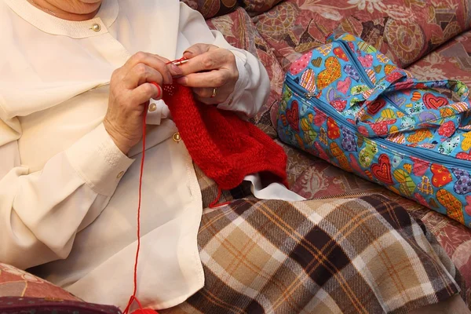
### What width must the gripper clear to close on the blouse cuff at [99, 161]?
approximately 0.090 m

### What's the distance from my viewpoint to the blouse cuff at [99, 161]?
approximately 1.153 m

